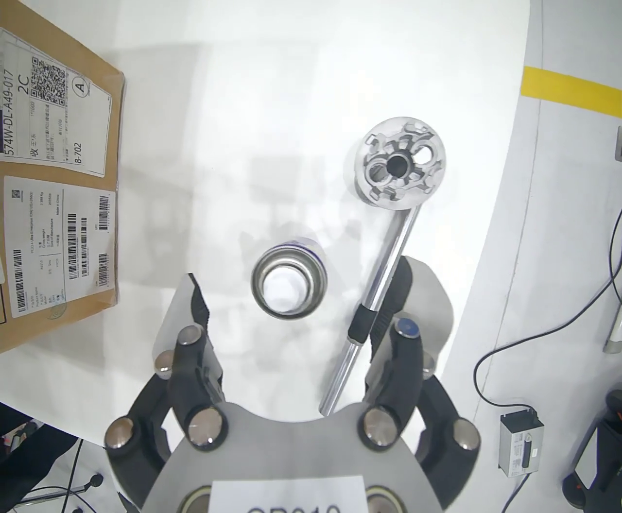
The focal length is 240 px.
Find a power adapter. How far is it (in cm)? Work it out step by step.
Pixel: (521, 438)
Opposite edges: (499, 442), (541, 444)
Size in the image = sqrt((541 - 499)^2 + (444 - 442)^2) = 42 px
Physical size: about 14.0 cm
Distance from the camera = focal length * physical size / size in the image = 240 * 14.0 / 42 = 80.0 cm
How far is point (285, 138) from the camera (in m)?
0.212
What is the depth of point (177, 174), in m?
0.230
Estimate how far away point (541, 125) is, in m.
0.656
